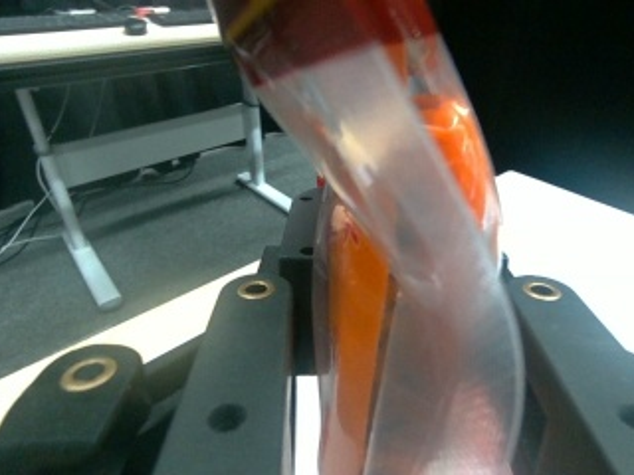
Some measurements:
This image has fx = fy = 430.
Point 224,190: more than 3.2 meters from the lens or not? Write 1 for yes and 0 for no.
0

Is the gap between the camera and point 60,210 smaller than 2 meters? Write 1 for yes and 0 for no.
1

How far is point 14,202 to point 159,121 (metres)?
0.68 meters

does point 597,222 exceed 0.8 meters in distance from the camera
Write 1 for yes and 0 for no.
0

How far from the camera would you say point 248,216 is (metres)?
1.84 meters

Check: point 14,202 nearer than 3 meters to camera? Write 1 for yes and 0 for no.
1

